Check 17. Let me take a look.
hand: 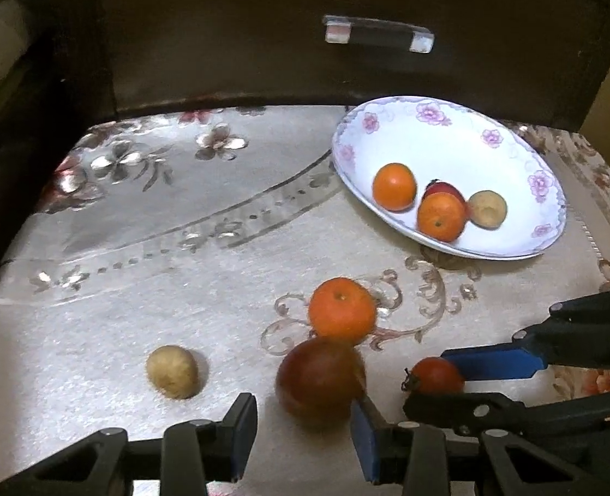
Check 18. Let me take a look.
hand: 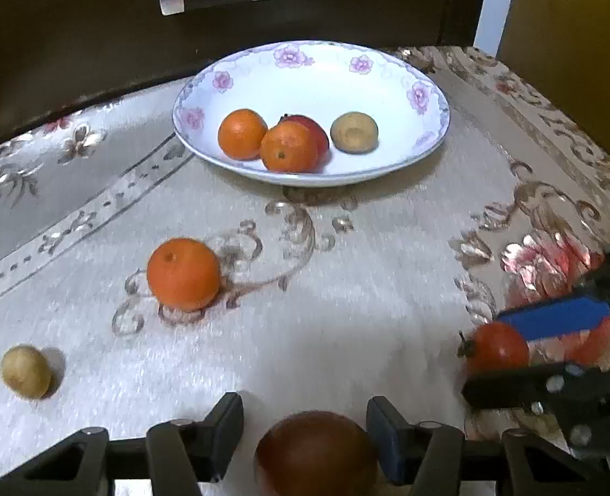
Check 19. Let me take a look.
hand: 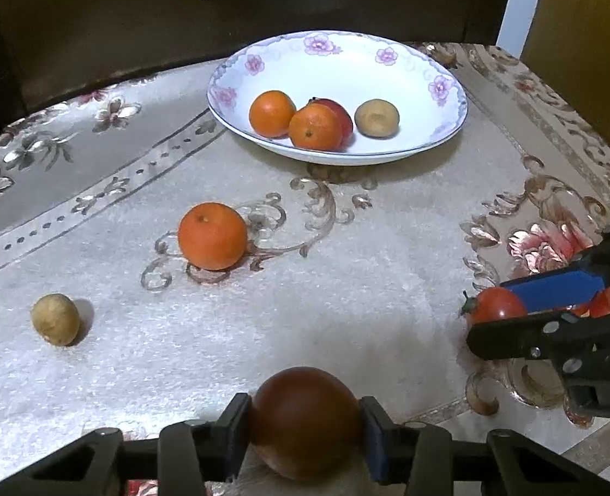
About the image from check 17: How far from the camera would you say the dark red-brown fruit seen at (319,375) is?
16.4 cm

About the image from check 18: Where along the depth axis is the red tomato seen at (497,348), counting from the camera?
15.1 cm

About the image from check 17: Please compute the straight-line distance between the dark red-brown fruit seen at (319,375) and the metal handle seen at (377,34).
26.7 cm

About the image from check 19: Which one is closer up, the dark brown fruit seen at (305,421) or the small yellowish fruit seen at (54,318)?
The dark brown fruit

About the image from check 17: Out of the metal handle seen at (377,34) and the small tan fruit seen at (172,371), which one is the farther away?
The metal handle

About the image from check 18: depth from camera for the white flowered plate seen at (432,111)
25.7 cm

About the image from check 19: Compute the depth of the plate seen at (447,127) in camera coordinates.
24.7 cm

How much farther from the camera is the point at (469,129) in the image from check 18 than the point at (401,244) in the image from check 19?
7.0 cm

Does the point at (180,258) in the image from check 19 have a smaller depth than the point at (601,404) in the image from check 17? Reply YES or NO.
NO

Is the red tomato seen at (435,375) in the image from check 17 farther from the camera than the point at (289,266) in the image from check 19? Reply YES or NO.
NO

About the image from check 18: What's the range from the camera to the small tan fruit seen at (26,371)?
14.3 cm

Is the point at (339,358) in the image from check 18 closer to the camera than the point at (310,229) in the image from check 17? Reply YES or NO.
YES

